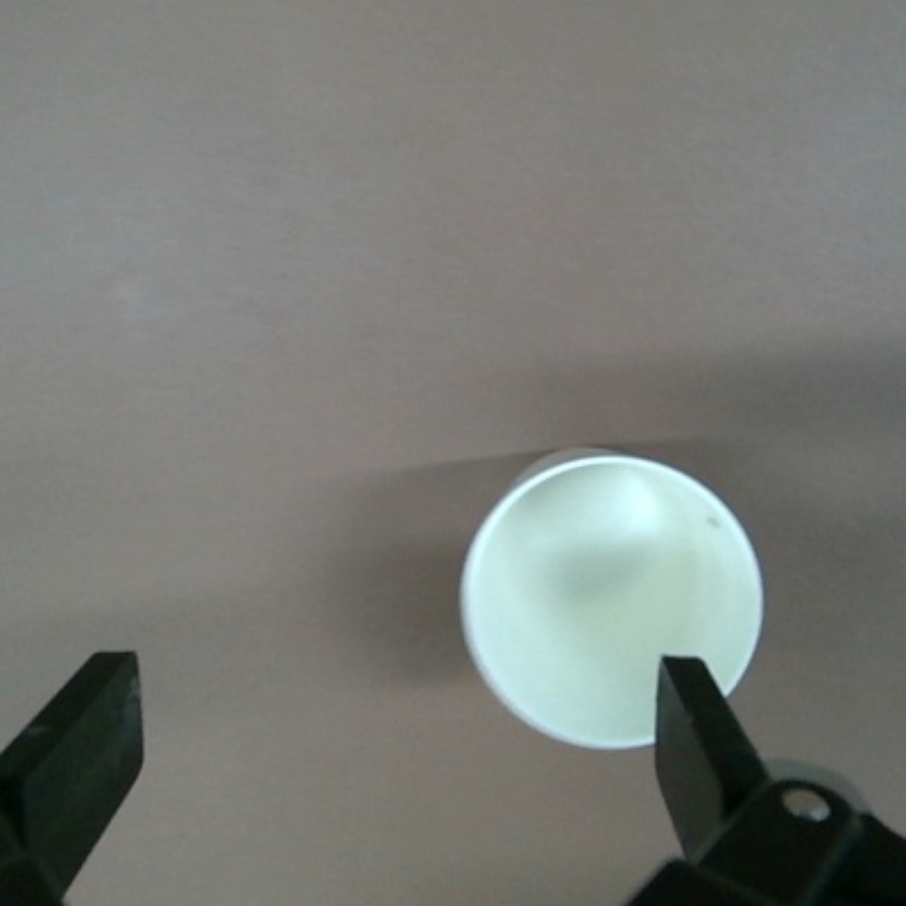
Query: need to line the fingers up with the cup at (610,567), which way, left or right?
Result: right
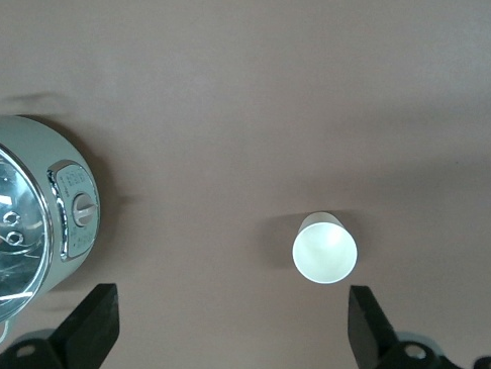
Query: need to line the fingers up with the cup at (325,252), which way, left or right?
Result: right
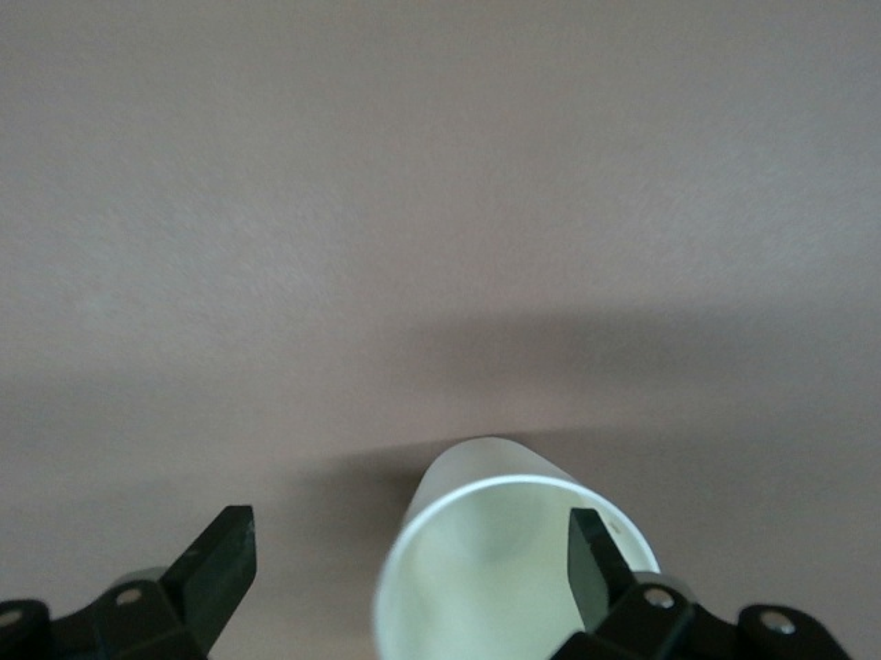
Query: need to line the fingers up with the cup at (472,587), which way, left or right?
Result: right
